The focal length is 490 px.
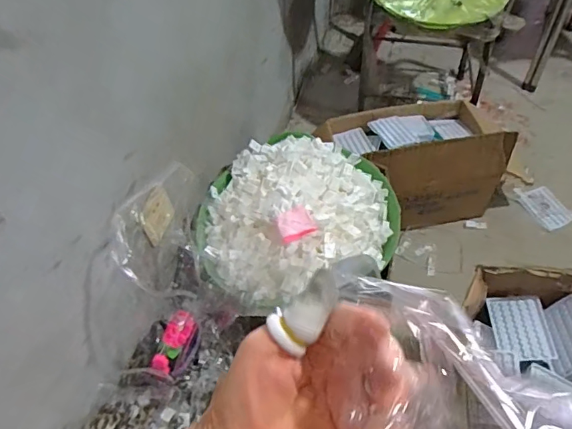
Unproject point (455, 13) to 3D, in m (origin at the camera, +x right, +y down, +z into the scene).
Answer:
(0.398, -0.472, 1.151)

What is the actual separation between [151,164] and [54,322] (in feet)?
0.961

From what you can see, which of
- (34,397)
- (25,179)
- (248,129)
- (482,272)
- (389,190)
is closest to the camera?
(25,179)

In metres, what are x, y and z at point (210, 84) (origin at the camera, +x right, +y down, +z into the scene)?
(-0.149, -0.256, 0.973)

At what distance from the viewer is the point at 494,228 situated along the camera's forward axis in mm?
1284

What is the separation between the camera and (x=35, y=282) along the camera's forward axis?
0.616 m

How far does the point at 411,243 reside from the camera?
49.49 inches

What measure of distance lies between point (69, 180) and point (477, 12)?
0.973 metres

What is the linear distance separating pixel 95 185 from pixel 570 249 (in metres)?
1.161

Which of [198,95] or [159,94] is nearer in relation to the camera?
[159,94]

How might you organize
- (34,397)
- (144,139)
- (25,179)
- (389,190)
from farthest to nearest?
(389,190) → (144,139) → (34,397) → (25,179)

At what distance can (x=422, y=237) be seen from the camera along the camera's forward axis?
49.88 inches

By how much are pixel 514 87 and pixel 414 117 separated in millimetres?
534

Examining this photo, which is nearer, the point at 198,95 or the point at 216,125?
the point at 198,95

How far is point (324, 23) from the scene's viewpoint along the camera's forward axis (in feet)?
5.841

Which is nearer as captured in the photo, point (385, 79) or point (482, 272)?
point (482, 272)

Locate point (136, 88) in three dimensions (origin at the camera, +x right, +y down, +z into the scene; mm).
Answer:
(-219, -184, 725)

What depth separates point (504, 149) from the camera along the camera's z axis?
109.7 cm

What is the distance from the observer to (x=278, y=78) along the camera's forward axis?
1368 millimetres

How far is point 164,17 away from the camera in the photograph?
74.9 centimetres

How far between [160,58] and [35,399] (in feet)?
1.712

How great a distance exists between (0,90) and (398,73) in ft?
4.610

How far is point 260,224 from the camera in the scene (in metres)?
0.914
